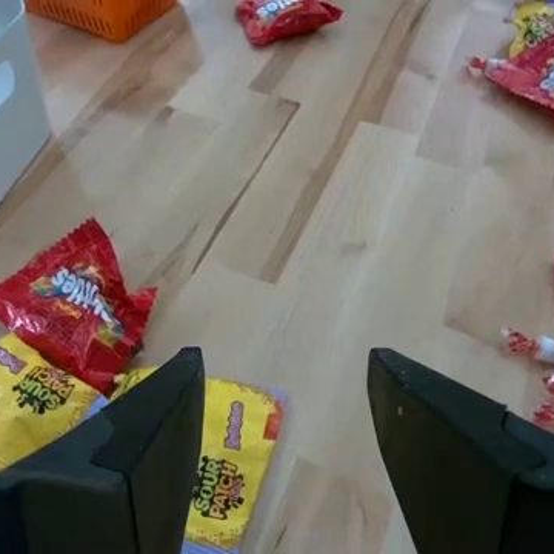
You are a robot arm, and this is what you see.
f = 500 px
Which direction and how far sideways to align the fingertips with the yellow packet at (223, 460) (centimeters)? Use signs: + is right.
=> -1.8
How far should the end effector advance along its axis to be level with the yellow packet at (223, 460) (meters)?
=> 0.073
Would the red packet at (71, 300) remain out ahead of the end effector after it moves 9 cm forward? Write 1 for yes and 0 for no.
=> 1
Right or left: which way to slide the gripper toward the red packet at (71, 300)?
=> left
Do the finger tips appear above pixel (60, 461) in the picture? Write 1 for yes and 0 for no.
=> 1
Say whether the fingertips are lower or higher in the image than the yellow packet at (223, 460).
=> higher
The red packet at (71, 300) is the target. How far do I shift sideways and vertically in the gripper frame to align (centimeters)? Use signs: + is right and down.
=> [-9.4, 3.6]
